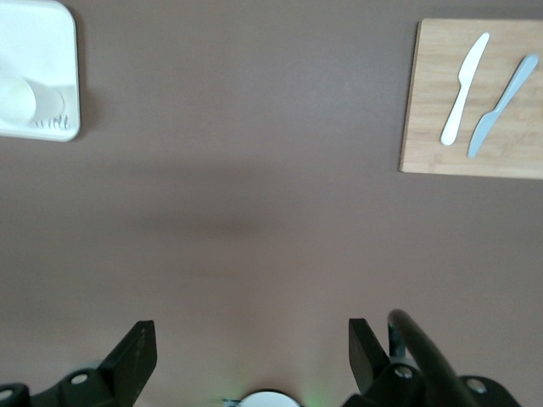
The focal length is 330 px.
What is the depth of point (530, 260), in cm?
59.5
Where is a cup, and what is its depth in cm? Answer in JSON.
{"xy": [18, 97], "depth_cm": 51.1}
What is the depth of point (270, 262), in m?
0.622
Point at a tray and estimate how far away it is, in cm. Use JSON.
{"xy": [51, 52], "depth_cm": 54.8}
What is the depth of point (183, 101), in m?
0.560
